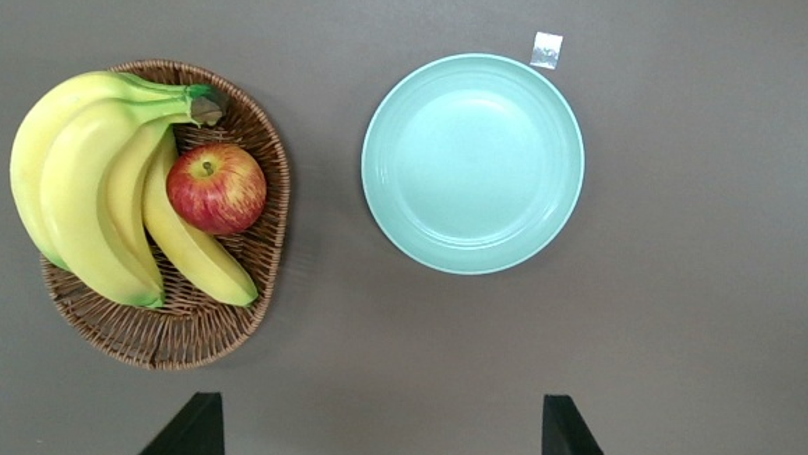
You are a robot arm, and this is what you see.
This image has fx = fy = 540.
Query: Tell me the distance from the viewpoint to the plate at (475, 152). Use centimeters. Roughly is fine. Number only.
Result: 50
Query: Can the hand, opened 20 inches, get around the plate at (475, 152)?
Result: Yes
